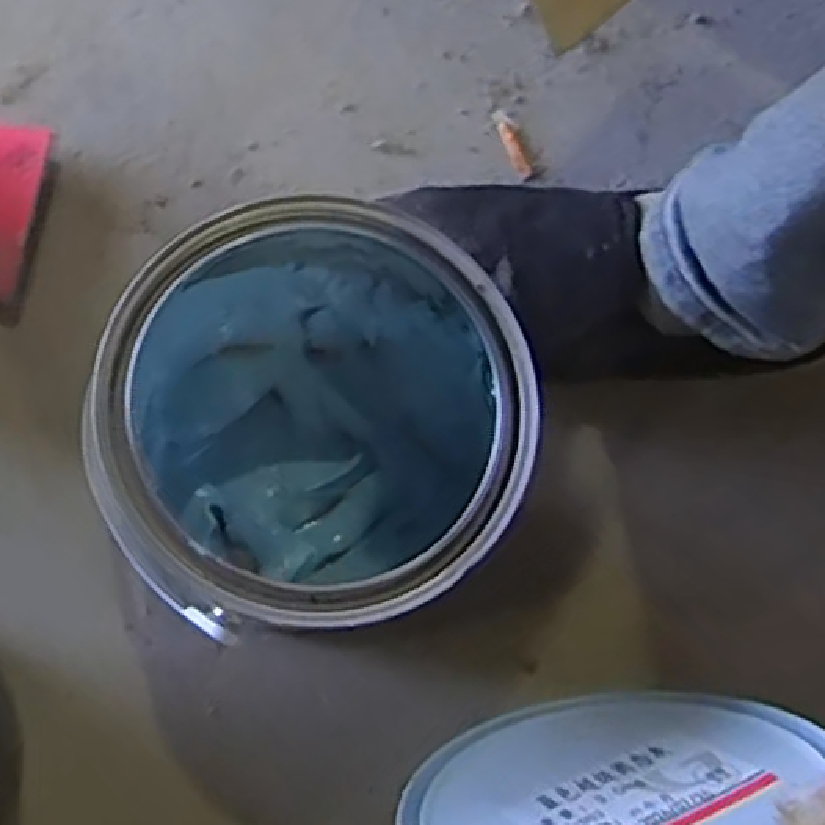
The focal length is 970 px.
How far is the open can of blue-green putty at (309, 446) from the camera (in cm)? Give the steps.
Edge pixels: (81, 417), (541, 417)
Actual size ≈ 19.9 cm
Apparent size = 541 − 81 = 460 px
Distance from the camera = focal length × actual size / apparent size = 970 × 19.9 / 460 = 42.0 cm
